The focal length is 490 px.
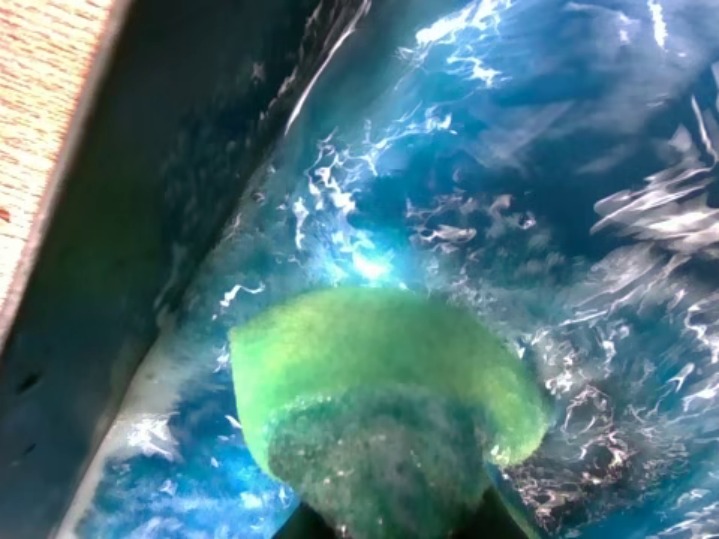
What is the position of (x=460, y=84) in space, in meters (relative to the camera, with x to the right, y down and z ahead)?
(0.016, -0.029, 0.075)

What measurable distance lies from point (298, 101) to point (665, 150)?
0.198 feet

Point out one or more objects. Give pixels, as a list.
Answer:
- sponge [381, 397]

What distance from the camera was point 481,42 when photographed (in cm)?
7.2

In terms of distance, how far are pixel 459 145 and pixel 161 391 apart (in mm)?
72

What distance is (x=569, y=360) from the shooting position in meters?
0.089

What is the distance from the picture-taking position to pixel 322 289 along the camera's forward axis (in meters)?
0.089

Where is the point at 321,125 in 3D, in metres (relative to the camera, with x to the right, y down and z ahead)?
(-0.006, -0.023, 0.079)

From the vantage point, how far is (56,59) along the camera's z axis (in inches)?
3.15

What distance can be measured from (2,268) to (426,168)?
78 millimetres

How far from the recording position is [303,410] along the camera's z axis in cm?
8.2

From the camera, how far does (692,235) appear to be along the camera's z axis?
0.079 m

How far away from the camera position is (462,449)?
0.241 ft

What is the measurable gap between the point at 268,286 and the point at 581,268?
0.184 ft

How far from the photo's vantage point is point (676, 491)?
97 mm
